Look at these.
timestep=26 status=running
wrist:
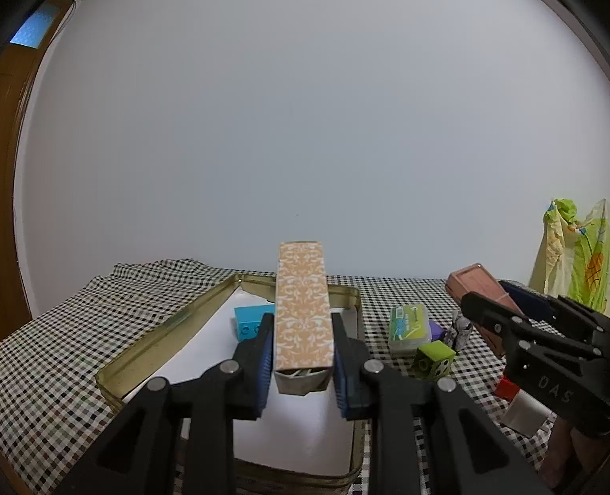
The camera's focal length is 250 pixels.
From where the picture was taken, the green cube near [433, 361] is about 18.7 centimeters away.
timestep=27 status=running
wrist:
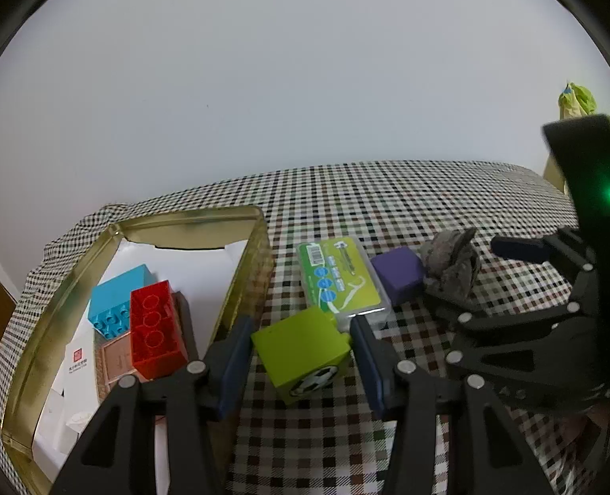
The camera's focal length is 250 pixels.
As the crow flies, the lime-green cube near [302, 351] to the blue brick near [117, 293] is 15.3 centimeters.
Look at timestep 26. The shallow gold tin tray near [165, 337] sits 21.8 centimeters from the camera.
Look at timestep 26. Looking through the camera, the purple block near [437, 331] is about 25.7 centimeters away.
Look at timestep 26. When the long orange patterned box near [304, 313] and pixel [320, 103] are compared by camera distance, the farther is pixel [320, 103].
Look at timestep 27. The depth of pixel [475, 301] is 15.0 centimeters.
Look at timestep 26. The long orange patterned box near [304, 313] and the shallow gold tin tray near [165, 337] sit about 19.9 centimeters from each other.
